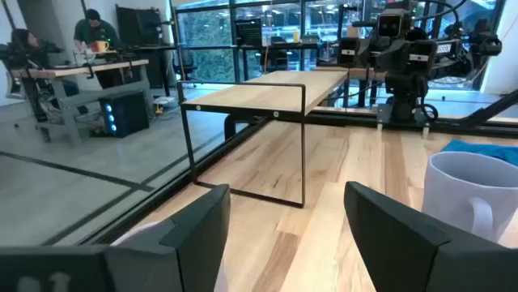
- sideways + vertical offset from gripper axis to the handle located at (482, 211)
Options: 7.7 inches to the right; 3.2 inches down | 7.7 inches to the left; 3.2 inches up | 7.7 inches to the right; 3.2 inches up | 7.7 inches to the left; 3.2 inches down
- 7.7 inches to the right; 3.2 inches down
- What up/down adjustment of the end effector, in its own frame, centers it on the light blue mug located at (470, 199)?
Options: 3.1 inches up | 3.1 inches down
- 3.1 inches down
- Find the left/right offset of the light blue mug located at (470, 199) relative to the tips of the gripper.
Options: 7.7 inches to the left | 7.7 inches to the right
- 7.7 inches to the right
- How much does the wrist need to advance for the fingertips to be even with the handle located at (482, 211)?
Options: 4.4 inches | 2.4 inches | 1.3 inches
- 4.4 inches
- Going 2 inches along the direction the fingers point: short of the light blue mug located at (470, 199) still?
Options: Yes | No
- Yes
